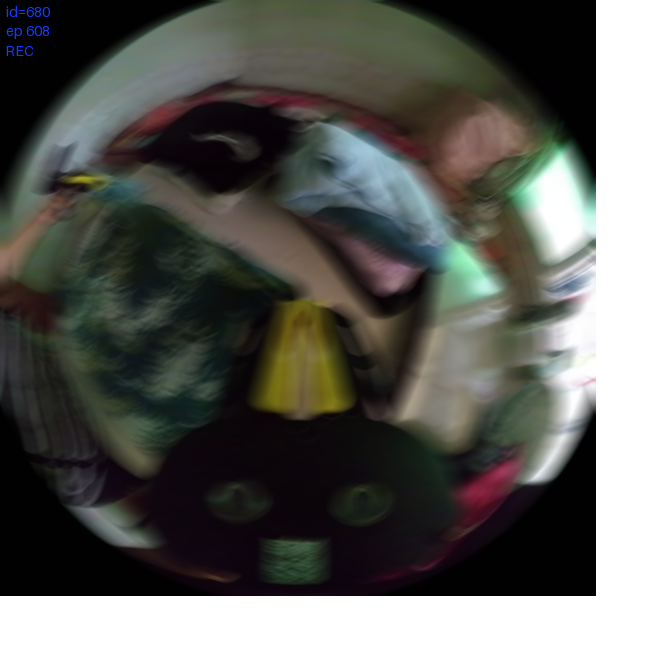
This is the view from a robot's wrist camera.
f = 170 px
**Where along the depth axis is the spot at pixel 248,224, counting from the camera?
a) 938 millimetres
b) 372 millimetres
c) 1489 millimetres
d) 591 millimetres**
b

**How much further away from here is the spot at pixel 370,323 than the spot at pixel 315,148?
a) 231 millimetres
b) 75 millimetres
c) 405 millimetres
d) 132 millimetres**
d

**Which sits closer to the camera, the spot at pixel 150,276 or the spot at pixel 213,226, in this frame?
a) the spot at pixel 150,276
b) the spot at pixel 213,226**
a

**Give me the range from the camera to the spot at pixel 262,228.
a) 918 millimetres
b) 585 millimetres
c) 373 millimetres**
c

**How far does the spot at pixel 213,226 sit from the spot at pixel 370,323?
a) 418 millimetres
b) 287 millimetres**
a

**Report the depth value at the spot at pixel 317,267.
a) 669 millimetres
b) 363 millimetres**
b

